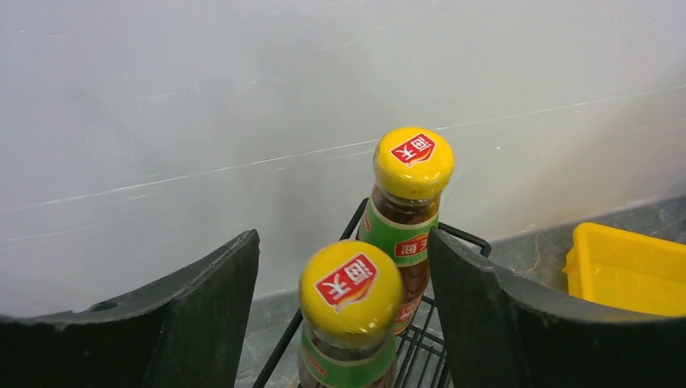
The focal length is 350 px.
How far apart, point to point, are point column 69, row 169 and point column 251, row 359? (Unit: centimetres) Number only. 27.6
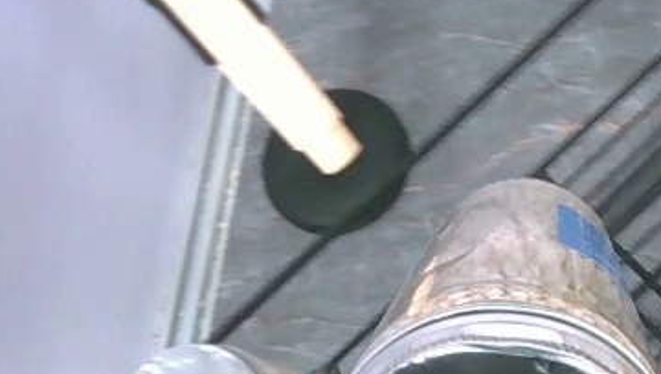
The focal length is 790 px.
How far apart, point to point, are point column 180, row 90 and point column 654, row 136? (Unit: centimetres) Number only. 38.3
